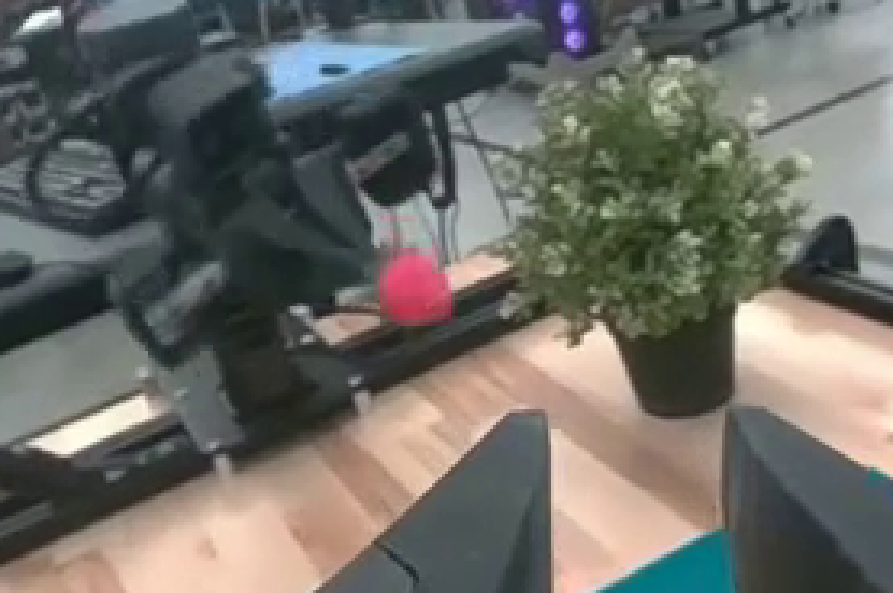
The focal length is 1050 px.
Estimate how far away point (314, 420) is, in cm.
76.0
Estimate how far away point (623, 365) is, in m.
0.75
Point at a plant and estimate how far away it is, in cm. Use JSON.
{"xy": [652, 233], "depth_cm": 57.3}
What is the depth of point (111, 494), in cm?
71.2
